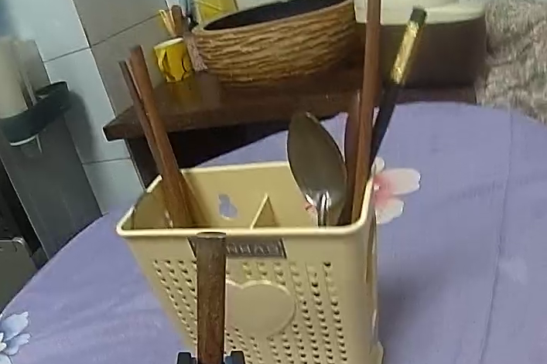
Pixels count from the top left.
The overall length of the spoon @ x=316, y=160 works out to 2.5 in.
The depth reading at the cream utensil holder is 9.7 in.
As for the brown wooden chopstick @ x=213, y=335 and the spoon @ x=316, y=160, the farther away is the spoon.
